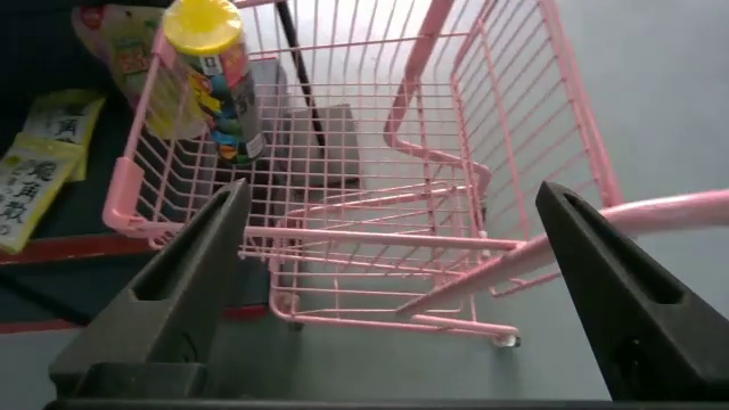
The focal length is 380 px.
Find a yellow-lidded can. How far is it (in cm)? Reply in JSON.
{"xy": [201, 22], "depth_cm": 33.4}
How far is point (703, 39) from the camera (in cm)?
142.3
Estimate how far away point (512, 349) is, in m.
1.002
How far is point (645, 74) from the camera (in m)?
1.350
